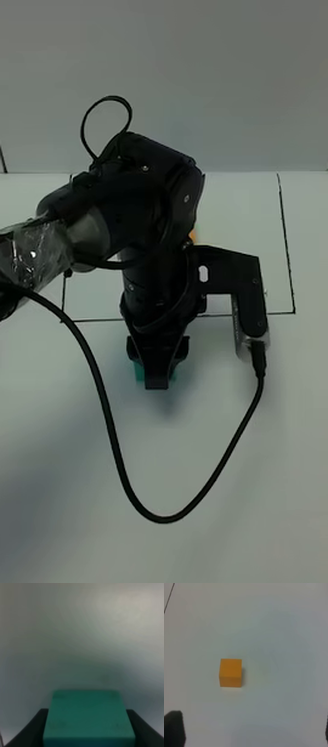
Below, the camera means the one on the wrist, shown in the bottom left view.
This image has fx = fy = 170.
distance from camera to the teal cube located at (88, 718) (inches) = 3.5
depth at the spot at (91, 740) (inches) = 3.1
3D distance between the teal cube located at (88, 718) and the spot at (144, 741) (inches) = 1.1
depth of the spot at (144, 741) (inches) = 2.9
measured depth of the spot at (21, 737) (inches) = 2.9
distance between the spot at (91, 740) and the spot at (46, 735) (inches) = 0.8
the spot at (70, 695) camera depth (inches) = 4.3
